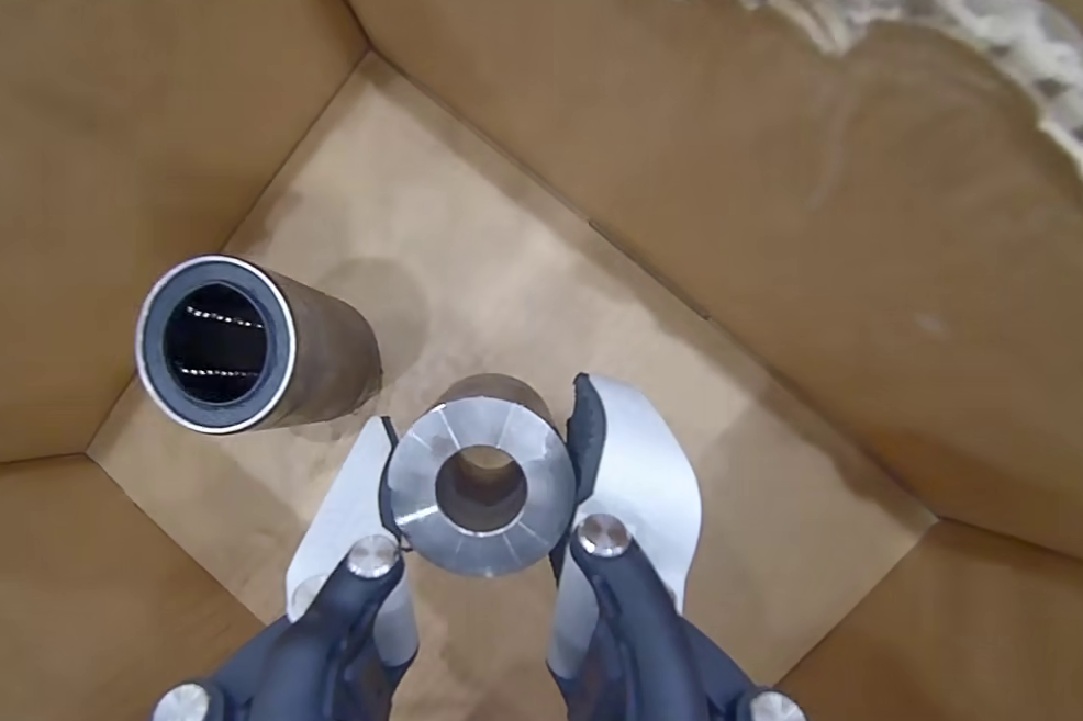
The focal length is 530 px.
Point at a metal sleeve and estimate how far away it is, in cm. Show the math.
Position in the image: (428, 516)
Opposite edges: (454, 571), (507, 401)
Size in pixels = √((507 - 454)² + (571 - 401)²) = 178 px
Actual size ≈ 3.6 cm
Depth = focal length · actual size / size in pixels = 530 · 3.6 / 178 = 10.7 cm
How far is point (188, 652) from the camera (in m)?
0.189
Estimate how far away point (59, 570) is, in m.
0.179
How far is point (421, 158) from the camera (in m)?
0.206
